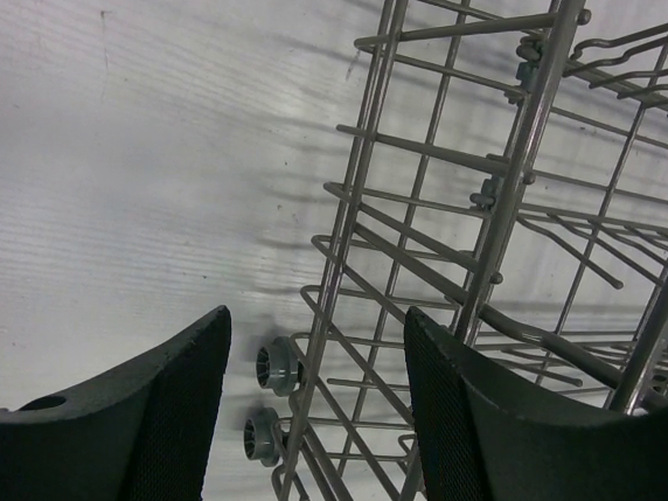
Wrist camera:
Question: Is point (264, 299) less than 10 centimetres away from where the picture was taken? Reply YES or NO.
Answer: NO

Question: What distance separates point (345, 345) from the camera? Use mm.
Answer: approximately 284 millimetres

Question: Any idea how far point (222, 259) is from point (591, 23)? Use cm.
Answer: approximately 29.4 centimetres

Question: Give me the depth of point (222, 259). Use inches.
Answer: approximately 10.3 inches

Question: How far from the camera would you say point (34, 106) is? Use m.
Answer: approximately 0.207 metres

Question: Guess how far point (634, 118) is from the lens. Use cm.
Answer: approximately 34.4 centimetres

